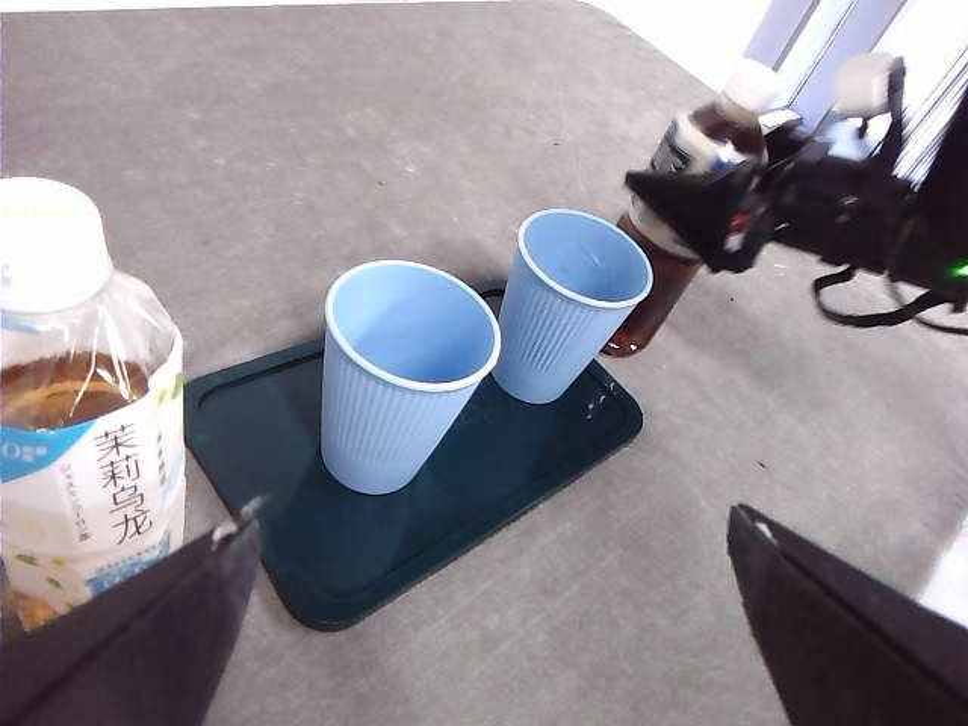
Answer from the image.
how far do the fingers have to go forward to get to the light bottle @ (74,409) 5.8 centimeters.
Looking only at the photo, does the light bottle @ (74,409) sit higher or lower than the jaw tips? The light bottle @ (74,409) is higher in the photo.
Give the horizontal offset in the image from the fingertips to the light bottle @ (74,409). Estimate: 10.9 centimeters left.
